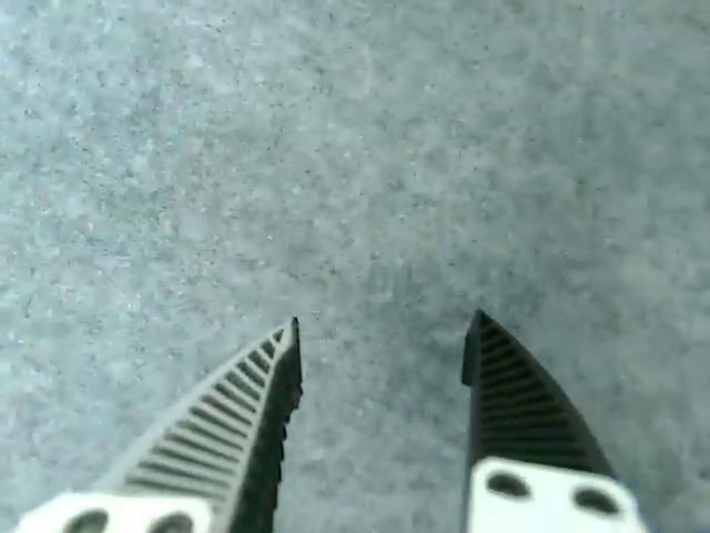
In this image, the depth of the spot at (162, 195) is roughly 195 mm.
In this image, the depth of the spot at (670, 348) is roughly 210 mm.
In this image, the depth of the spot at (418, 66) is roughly 208 mm.
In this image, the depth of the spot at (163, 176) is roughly 196 mm.
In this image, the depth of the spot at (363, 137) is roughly 204 mm.
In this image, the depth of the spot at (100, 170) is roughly 194 mm.
